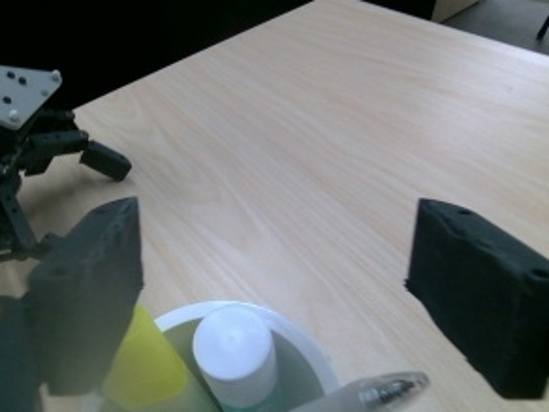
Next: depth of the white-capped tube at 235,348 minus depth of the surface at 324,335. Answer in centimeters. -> -11.3 centimeters
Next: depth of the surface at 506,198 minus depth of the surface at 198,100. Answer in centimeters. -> -13.2 centimeters
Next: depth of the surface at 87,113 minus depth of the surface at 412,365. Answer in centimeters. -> 21.3 centimeters
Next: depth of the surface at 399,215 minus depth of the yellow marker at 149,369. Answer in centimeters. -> 17.2 centimeters
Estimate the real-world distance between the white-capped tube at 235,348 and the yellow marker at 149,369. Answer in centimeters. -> 2.8 centimeters
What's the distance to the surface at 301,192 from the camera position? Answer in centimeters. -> 32.1 centimeters
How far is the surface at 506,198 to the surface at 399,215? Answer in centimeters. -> 7.5 centimeters
